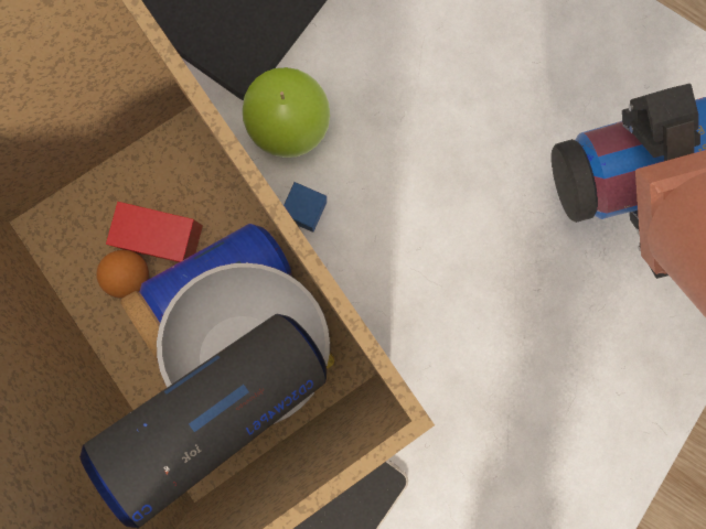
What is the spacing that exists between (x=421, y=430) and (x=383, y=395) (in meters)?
0.11

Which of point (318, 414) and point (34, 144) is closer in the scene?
point (34, 144)

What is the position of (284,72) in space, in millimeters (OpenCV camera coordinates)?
(-54, -151, 447)

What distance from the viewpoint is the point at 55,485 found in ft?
1.05

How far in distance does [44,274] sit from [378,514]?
0.34 m

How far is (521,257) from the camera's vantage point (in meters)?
0.50

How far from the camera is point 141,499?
284 mm

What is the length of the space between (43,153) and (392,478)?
14.73 inches

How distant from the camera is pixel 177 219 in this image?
1.499 ft

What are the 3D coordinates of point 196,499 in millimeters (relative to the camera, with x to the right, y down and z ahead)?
(-129, 195, 470)

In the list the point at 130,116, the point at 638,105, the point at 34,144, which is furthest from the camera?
the point at 130,116

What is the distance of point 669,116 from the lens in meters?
0.34

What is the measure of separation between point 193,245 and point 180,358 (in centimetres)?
12.0

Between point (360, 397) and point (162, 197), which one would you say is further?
point (162, 197)

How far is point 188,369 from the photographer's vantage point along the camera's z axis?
1.281 ft

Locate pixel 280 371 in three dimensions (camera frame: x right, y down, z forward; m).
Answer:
(-0.041, 0.061, 0.320)

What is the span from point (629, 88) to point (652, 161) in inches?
6.81

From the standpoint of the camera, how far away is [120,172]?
49.2cm

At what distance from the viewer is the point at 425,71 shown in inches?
20.19

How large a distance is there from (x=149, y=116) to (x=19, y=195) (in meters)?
0.12

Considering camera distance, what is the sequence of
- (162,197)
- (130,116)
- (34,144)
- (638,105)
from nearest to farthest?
(638,105)
(34,144)
(130,116)
(162,197)

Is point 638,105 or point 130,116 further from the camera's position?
point 130,116

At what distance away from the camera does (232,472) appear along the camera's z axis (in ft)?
1.55
